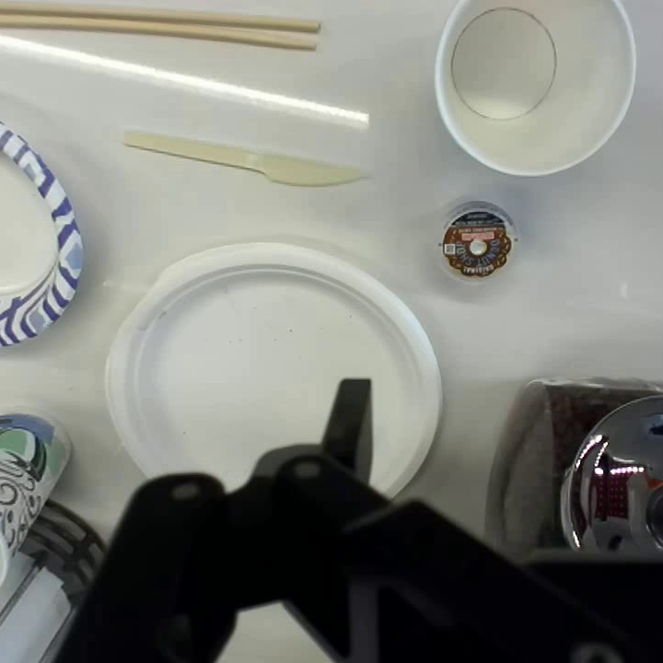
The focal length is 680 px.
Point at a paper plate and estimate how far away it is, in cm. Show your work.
Location: (265, 320)
Edges: (108, 361), (438, 372)
Size in the image = √((438 - 108)² + (372 - 361)²) = 330 px
Physical size ≈ 21.8 cm
Distance = focal length × physical size / size in the image = 680 × 21.8 / 330 = 44.9 cm
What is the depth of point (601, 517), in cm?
33.5
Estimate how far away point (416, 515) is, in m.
0.095
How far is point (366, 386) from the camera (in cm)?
14.8
